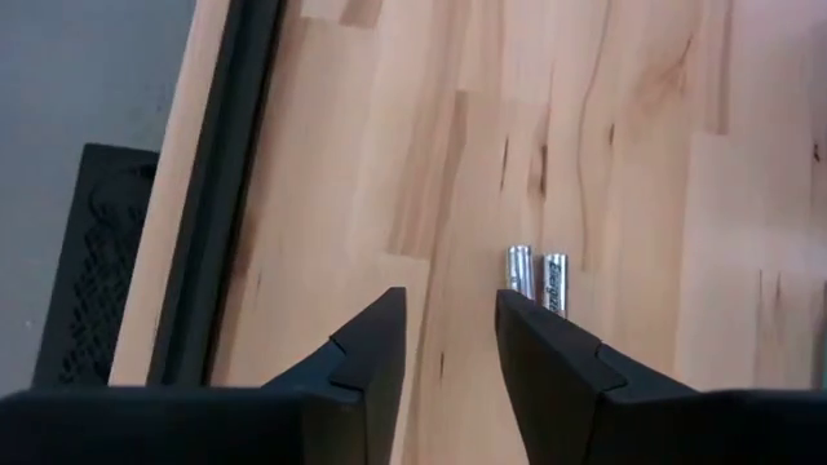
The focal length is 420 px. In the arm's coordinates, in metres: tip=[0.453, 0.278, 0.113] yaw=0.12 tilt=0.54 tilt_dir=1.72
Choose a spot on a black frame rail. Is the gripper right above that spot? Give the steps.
Black frame rail: pixel (213, 194)
Where the gripper would land: (442, 313)
Gap right in the picture: about -0.104 m
Gap up in the picture: about 0.053 m
Picture right, in the arm's axes = (cos(yaw), sin(yaw)) = (cos(0.12), sin(0.12)) = (0.993, 0.120)
Picture up, in the arm's axes = (-sin(yaw), cos(yaw)) = (-0.120, 0.993)
Move = gap right * picture right + gap up * picture up = -0.104 * (0.993, 0.120) + 0.053 * (-0.120, 0.993) = (-0.110, 0.040) m
New position = tip + move = (0.453, 0.278) + (-0.110, 0.040) = (0.343, 0.318) m
Length of the move = sqrt((-0.110)^2 + 0.040^2) = 0.117 m
Lined up (within 0.02 m)? 0.117 >= 0.02, so no
